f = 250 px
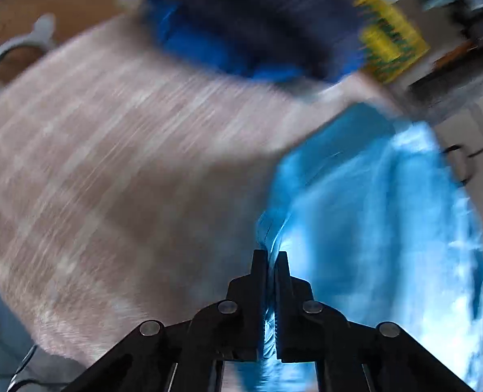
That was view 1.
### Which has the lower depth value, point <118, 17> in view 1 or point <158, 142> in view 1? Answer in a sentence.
Of point <158, 142> in view 1 and point <118, 17> in view 1, the one nearer the lens is point <158, 142> in view 1.

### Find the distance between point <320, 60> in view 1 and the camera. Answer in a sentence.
Along the camera's viewing axis, point <320, 60> in view 1 is 8.4 in out.

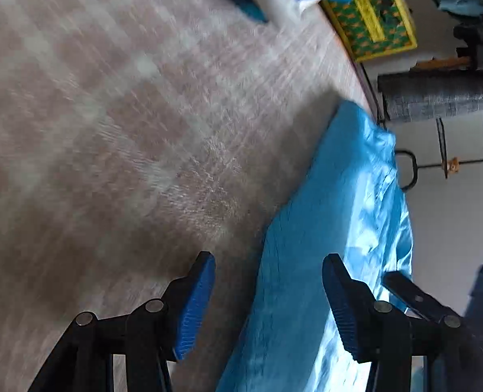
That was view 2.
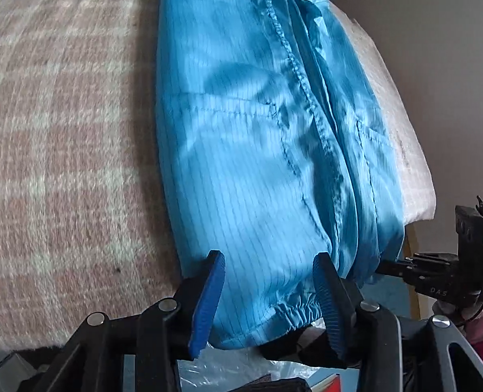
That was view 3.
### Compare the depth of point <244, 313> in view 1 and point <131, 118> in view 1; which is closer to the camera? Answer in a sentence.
Comparing point <244, 313> in view 1 and point <131, 118> in view 1, the smaller distance from the camera belongs to point <244, 313> in view 1.

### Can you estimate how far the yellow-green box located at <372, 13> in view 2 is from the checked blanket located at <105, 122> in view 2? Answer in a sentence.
The distance separating the checked blanket located at <105, 122> in view 2 and the yellow-green box located at <372, 13> in view 2 is roughly 37.5 in.

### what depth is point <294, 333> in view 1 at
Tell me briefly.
The depth of point <294, 333> in view 1 is 2.6 in.

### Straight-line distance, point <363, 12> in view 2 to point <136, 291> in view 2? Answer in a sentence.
The Euclidean distance from point <363, 12> in view 2 to point <136, 291> in view 2 measures 39.0 in.

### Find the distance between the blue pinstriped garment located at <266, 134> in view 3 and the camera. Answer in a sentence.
The z-distance from the camera to the blue pinstriped garment located at <266, 134> in view 3 is 7.7 in.

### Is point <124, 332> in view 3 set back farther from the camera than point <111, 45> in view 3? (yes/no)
No

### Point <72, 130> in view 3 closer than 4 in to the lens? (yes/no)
No

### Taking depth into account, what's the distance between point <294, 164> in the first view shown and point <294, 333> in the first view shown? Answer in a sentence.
Point <294, 164> in the first view shown and point <294, 333> in the first view shown are 7.6 in apart.

